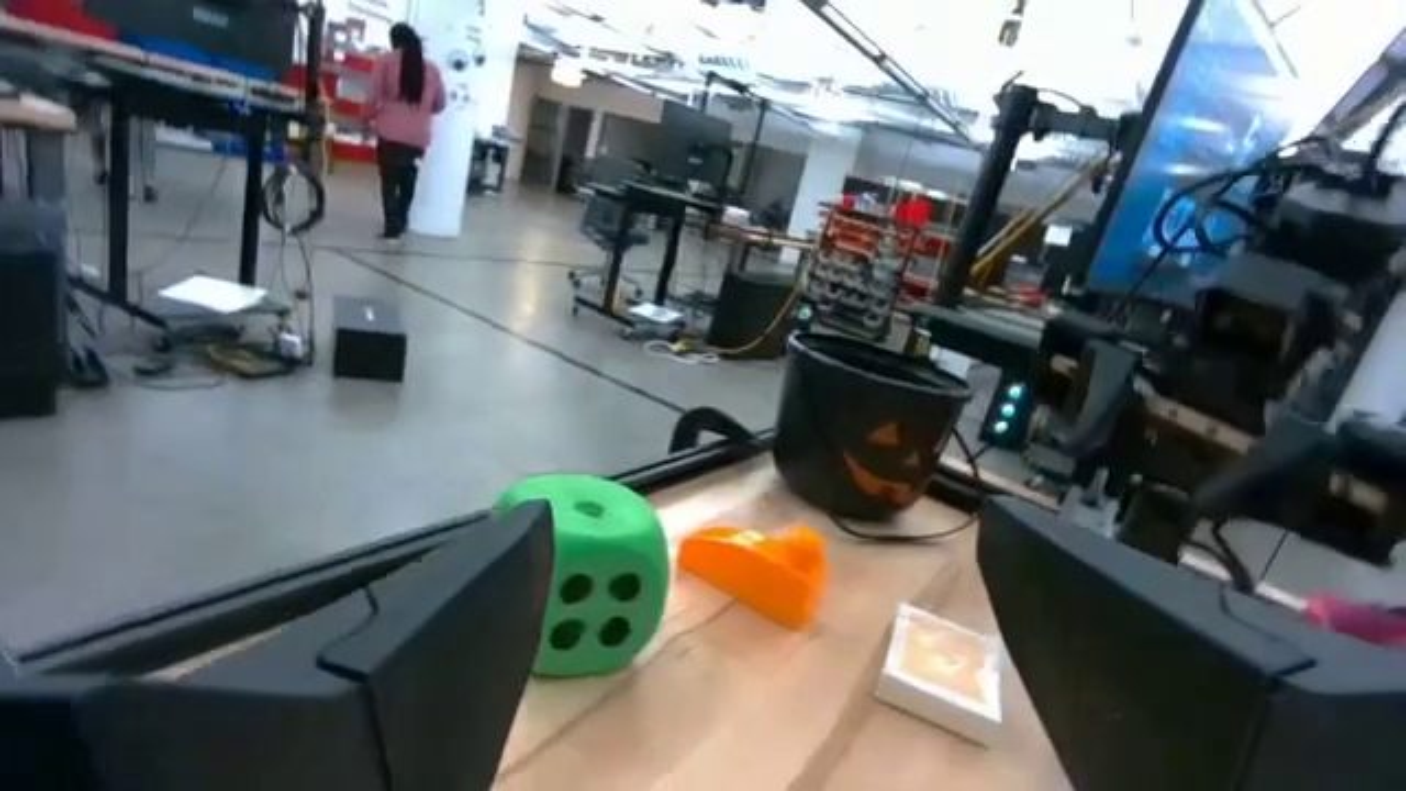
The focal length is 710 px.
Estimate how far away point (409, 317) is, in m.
3.705
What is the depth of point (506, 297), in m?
4.572
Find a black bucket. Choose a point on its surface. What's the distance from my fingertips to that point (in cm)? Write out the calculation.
Where the fingertips would meet: at (775, 526), depth ≈ 11.0 cm
Black bucket: at (873, 429), depth ≈ 59.1 cm
Forward = object depth - fingertip depth = 59.1 - 11.0 = 48.1 cm
Right of the fingertips ≈ 12.6 cm
Down from the fingertips ≈ 0.4 cm
Straight-line distance = √(forward² + right² + down²) = √(48.1² + 12.6² + 0.4²) = 49.7 cm
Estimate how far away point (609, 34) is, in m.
5.361
